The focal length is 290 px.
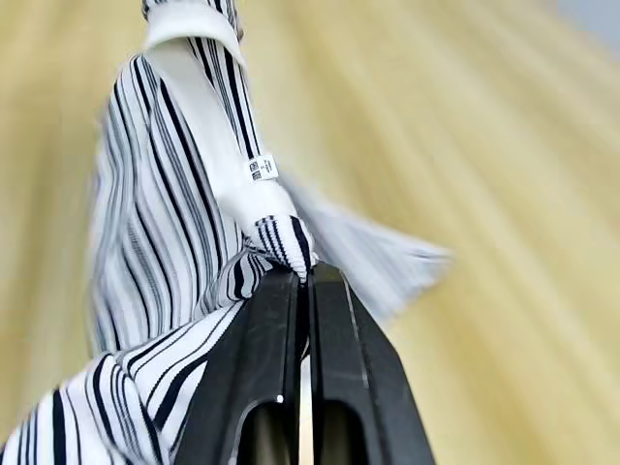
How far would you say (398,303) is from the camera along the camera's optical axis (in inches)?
9.27

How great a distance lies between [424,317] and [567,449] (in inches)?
5.02

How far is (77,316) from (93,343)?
29 mm

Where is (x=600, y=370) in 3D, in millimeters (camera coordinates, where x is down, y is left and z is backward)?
(100, -239, -237)

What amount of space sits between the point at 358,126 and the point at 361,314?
0.341 m

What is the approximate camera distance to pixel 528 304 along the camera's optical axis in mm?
259

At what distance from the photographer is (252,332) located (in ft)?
0.208

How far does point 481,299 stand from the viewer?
0.254 meters

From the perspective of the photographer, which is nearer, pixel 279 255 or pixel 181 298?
pixel 279 255

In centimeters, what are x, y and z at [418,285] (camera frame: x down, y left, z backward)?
(3.1, -9.2, -24.9)

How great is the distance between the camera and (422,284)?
0.252 m

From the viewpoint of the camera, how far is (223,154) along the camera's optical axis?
10.9 centimetres

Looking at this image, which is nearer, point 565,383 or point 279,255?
point 279,255

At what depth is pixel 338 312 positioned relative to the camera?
6.9cm

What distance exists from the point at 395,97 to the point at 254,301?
1.397ft

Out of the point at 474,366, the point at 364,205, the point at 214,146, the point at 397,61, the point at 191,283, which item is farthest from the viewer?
the point at 397,61

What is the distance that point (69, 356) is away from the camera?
0.595ft
